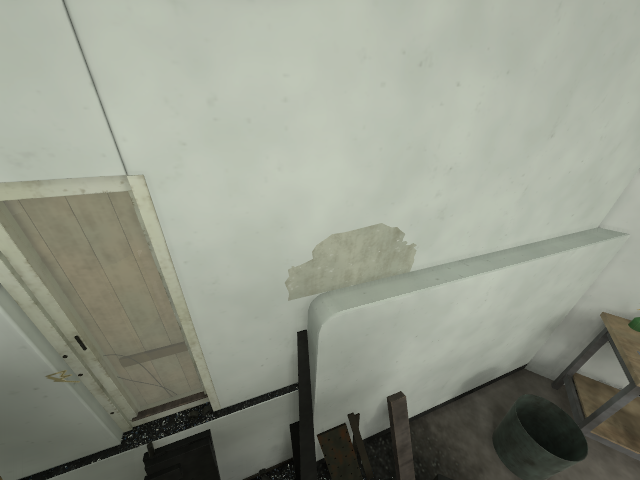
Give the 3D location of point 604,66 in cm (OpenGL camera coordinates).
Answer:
(111.1, 67.7, -98.5)

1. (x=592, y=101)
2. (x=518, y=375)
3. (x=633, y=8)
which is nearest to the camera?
(x=633, y=8)

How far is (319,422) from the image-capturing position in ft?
4.635

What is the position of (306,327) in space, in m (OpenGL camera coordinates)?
(-0.062, -0.399, -1.151)

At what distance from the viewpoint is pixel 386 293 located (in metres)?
1.082

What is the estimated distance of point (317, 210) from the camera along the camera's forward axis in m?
0.854

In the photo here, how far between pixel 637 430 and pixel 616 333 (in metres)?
0.755

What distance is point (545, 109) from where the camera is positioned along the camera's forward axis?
990 millimetres

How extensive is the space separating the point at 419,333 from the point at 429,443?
1.245 meters

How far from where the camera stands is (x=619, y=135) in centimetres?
125.8

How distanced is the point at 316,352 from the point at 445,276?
69.3 cm

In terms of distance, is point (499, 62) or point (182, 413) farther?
point (182, 413)

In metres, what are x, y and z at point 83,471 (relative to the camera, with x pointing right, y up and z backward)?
(-0.982, -0.962, -1.048)

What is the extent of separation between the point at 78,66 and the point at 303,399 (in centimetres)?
143.6

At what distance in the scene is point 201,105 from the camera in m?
0.593

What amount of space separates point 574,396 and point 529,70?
2514 mm

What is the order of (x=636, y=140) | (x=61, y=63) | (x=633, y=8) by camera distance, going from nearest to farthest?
(x=61, y=63) < (x=633, y=8) < (x=636, y=140)

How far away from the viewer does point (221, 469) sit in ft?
4.841

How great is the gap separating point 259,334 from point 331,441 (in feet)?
3.206

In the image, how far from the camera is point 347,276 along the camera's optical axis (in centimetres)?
107.4

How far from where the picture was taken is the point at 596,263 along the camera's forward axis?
1.690m

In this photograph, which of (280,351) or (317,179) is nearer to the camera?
(317,179)

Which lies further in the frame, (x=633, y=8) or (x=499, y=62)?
(x=633, y=8)
